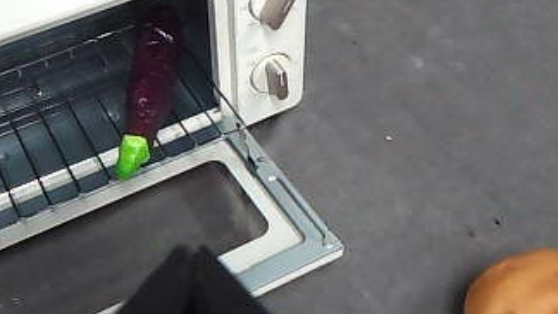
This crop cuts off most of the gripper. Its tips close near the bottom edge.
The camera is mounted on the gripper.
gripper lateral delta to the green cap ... left: 4.2 centimetres
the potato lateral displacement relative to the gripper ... right: 21.5 centimetres
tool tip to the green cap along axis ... 40.8 centimetres
